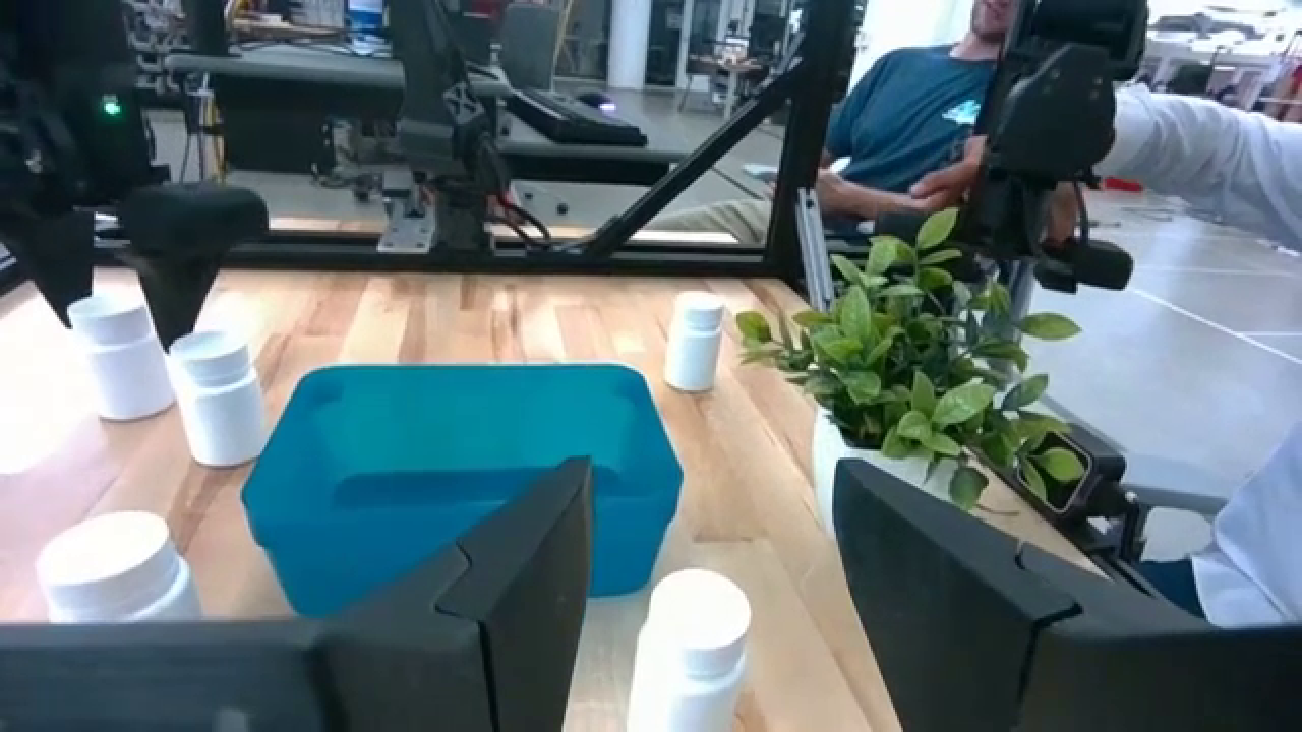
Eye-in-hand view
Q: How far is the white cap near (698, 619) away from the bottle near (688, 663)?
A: Approx. 1.5 cm
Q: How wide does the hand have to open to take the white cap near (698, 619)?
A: Approx. 3.4 cm
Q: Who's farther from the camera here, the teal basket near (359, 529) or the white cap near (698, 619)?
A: The teal basket
